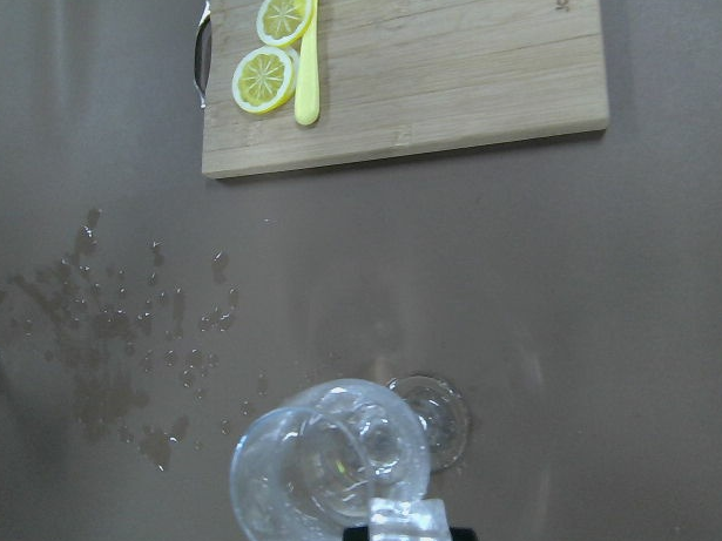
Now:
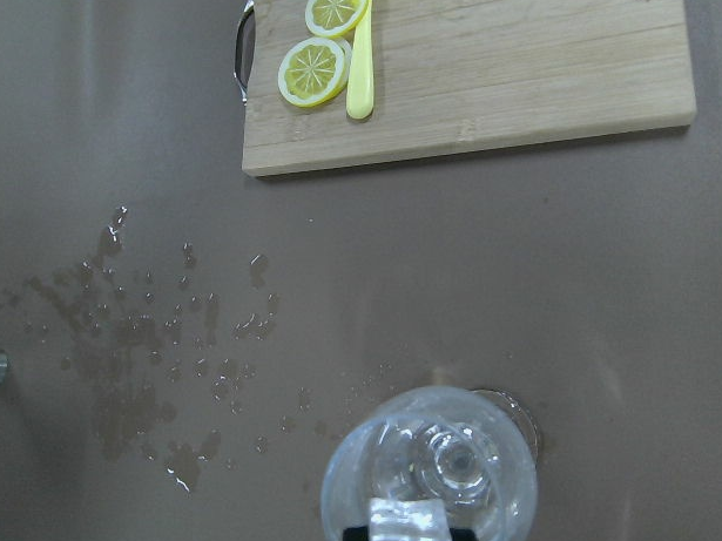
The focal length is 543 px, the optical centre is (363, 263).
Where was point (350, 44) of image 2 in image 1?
[297, 52]
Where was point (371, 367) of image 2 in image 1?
[321, 356]
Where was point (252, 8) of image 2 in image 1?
[209, 17]
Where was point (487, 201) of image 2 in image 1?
[424, 201]
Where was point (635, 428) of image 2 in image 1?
[550, 409]
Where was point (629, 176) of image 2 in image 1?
[550, 178]
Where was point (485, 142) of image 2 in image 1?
[420, 147]
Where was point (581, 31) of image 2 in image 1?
[507, 40]
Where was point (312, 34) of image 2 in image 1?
[263, 43]
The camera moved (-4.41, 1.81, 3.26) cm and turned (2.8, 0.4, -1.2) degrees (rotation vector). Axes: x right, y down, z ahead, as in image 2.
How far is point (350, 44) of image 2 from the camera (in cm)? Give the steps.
In image 1: (297, 52)
Lens distortion: small
Corrected for the turn = (297, 52) rotated by (-2.8, -0.4, 1.2) degrees = (298, 80)
Shift in x = 298 - 350 = -52 px
Pixels from centre = 298 - 363 = -65 px
Depth = (focal length * move right - pixels from centre * move ahead) / shift = (543 * (-4.41) - (-65) * 3.26) / (-52) = (-2394.63 - (-211.9)) / (-52) = -2182.73 / (-52) = 42.0 cm
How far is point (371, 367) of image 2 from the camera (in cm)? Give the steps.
In image 1: (321, 356)
Lens distortion: small
Corrected for the turn = (321, 356) rotated by (-2.8, -0.4, 1.2) degrees = (315, 383)
Shift in x = 315 - 371 = -56 px
Pixels from centre = 315 - 363 = -48 px
Depth = (focal length * move right - pixels from centre * move ahead) / shift = (543 * (-4.41) - (-48) * 3.26) / (-56) = (-2394.63 - (-156.48)) / (-56) = -2238.15 / (-56) = 40.0 cm
